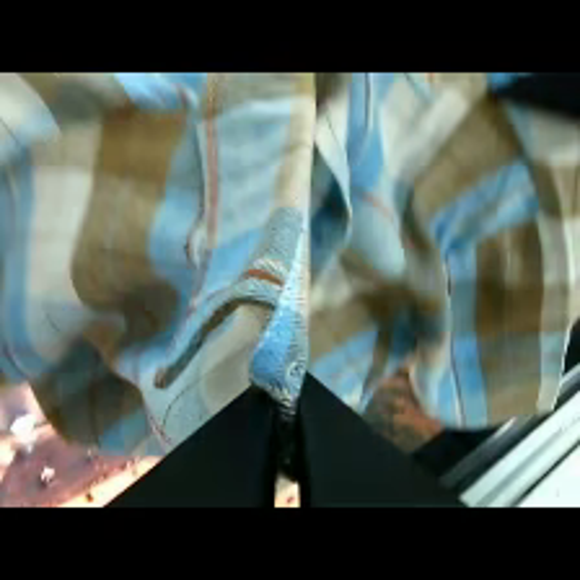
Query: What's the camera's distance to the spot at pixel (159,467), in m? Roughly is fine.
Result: About 0.11 meters from the camera.
